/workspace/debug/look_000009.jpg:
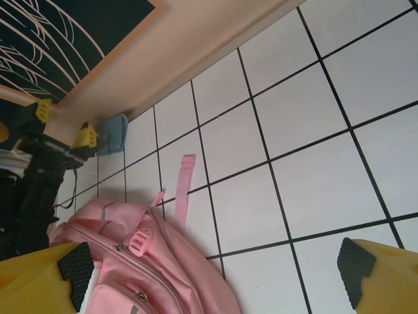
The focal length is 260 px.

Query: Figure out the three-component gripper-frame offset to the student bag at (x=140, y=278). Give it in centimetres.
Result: 9.3 cm to the left, 22.0 cm down and 16.7 cm forward
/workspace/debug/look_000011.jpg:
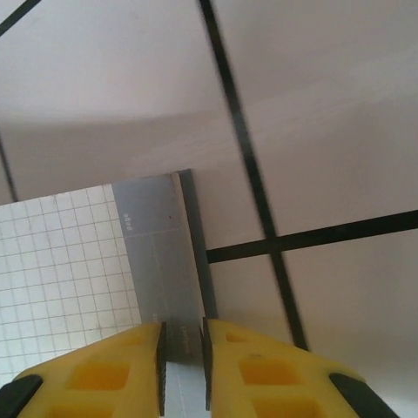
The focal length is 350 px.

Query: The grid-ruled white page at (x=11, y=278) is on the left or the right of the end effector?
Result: left
